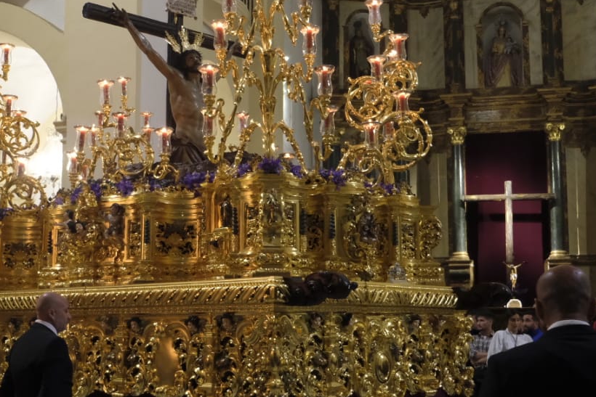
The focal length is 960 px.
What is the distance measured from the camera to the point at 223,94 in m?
13.0

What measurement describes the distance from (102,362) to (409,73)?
274 centimetres

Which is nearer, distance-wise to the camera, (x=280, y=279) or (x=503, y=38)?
(x=280, y=279)

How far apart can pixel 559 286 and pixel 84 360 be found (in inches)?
168

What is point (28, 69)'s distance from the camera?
1479cm

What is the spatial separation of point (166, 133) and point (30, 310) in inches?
62.6

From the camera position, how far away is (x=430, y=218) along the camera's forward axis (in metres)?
6.65

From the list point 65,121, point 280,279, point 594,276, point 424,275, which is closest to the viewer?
point 280,279

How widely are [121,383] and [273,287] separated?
4.73ft

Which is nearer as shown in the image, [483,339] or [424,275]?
[424,275]

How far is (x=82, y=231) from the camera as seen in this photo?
6.68 meters

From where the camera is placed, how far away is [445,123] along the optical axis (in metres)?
19.0

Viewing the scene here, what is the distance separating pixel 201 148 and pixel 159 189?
739 mm

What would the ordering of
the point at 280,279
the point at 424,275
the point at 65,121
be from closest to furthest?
the point at 280,279
the point at 424,275
the point at 65,121

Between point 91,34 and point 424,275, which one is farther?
point 91,34

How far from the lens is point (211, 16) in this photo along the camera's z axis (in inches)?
495

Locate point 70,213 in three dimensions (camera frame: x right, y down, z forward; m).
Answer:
(-1.64, 0.11, 6.83)

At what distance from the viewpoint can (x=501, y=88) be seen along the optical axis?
18.9m

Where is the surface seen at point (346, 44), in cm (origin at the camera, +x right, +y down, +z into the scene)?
(96, -309, 1935)

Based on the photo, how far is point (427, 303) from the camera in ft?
20.7

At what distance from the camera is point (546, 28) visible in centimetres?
1886

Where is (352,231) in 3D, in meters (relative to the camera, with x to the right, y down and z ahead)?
(0.34, 0.21, 6.07)

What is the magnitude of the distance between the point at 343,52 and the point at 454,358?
13.2 m
